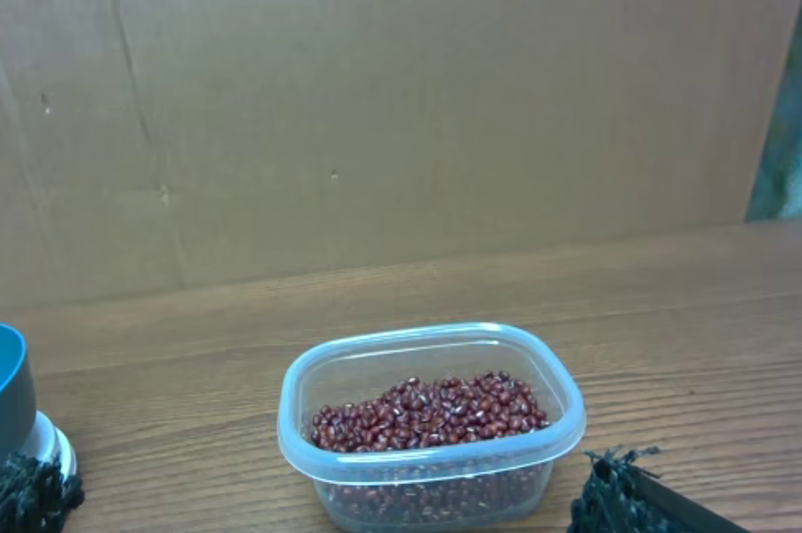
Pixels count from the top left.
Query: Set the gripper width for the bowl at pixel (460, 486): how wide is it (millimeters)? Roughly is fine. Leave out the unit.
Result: 150
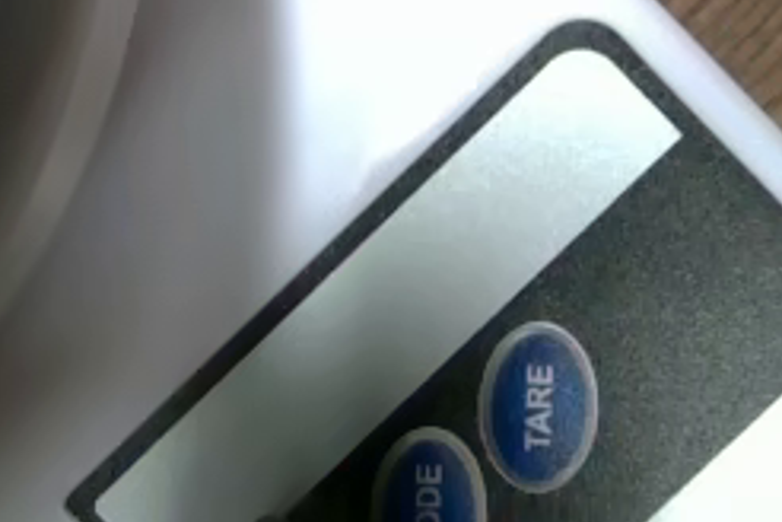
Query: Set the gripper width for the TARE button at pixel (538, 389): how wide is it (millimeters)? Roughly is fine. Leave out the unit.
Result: 11
